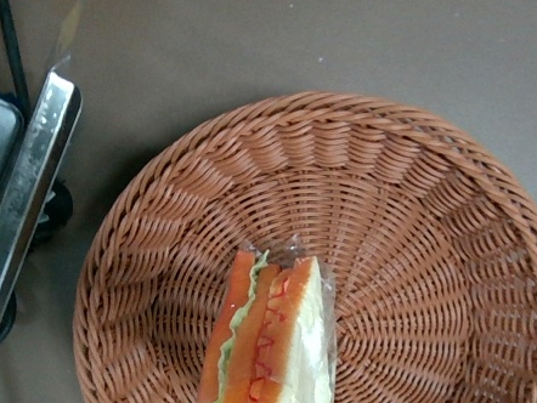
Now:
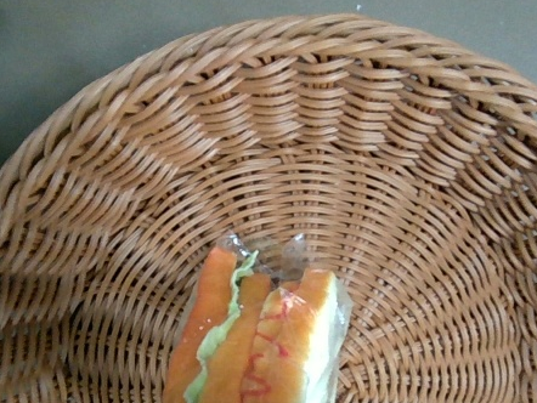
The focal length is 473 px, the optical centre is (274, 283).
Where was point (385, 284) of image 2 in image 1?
[361, 259]
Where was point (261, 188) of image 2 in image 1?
[266, 204]
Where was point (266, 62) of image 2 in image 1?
[256, 131]
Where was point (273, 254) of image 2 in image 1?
[280, 249]
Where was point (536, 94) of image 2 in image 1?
[441, 123]
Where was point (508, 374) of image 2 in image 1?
[462, 311]
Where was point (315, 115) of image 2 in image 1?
[295, 152]
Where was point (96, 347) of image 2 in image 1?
[171, 324]
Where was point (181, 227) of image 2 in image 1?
[216, 238]
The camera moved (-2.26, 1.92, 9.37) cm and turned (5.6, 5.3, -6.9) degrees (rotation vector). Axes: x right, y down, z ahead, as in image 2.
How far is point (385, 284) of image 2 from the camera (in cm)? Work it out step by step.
Same point in image 1: (361, 259)
Lens distortion: small
Corrected for the turn = (361, 259) rotated by (-5.6, -5.3, 6.9) degrees = (316, 313)
Disparity in x = 316 - 385 = -69 px
Pixels from centre = 316 - 274 = 42 px
Depth = (focal length * move right - pixels from centre * move ahead) / disparity = (473 * (-2.26) - 42 * 9.37) / (-69) = (-1068.98 - 393.54) / (-69) = -1462.52 / (-69) = 21.2 cm
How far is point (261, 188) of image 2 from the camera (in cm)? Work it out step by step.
Same point in image 1: (266, 204)
Lens distortion: small
Corrected for the turn = (266, 204) rotated by (-5.6, -5.3, 6.9) degrees = (229, 248)
Disparity in y = 248 - 188 = 60 px
Pixels from centre = 248 - 283 = -35 px
Depth = (focal length * move down - pixels from centre * move ahead) / disparity = (473 * 1.92 - (-35) * 9.37) / 60 = (908.16 - (-327.95)) / 60 = 1236.11 / 60 = 20.6 cm
